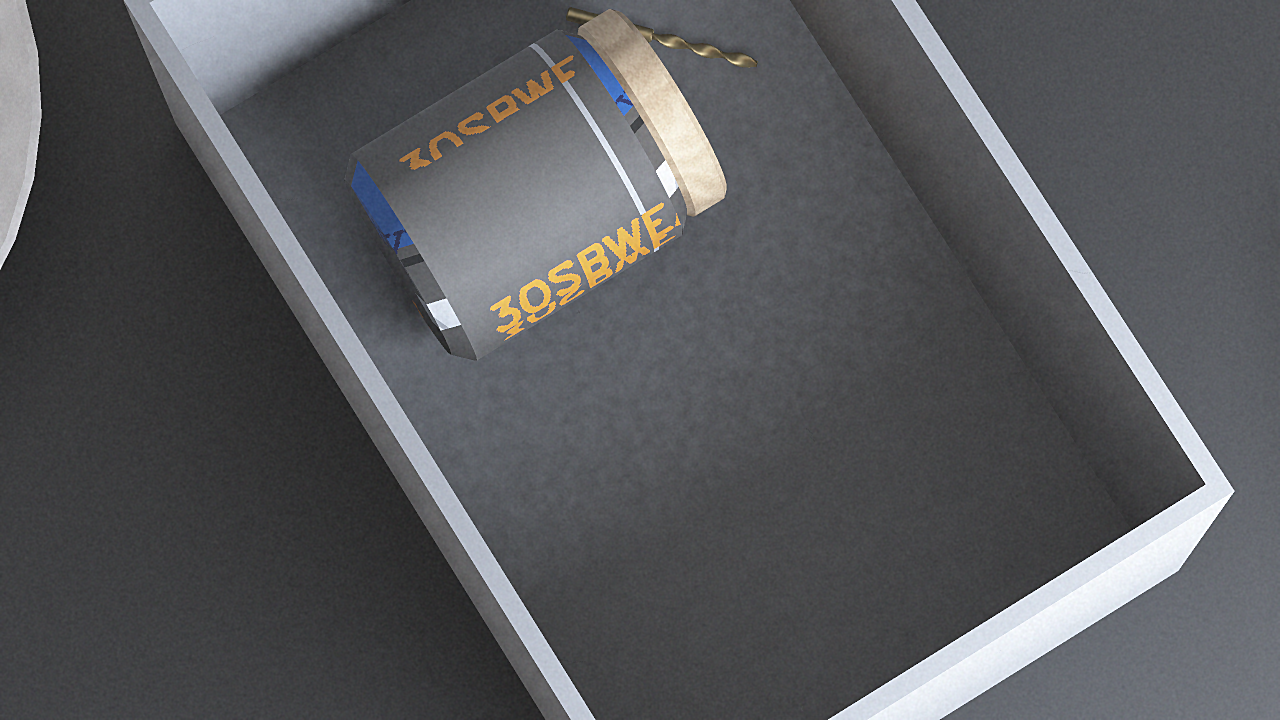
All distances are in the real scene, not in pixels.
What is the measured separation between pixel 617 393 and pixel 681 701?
0.103 meters

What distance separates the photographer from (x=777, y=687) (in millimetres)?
1665

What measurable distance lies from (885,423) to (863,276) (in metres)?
0.049

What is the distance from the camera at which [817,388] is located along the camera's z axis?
168.3cm

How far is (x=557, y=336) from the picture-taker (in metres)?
1.686

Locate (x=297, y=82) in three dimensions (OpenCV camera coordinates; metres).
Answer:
(-0.113, -0.092, 1.702)

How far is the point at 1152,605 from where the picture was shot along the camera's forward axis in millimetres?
1672

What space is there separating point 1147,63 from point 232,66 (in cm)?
30.3

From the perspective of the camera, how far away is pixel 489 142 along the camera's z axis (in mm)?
1621

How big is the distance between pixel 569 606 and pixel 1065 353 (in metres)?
0.188

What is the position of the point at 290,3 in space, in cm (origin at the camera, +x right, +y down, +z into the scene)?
(-11.0, -11.2, 162.5)

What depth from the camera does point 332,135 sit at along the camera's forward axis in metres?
1.699

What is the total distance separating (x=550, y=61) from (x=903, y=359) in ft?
0.515

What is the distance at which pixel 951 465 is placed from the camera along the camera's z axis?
1.678 meters

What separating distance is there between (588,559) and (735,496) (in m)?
0.052

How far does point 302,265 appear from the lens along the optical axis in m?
1.521

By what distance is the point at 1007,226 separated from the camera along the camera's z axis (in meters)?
1.569

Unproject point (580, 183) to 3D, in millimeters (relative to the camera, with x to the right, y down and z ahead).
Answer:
(-19, -55, 1619)
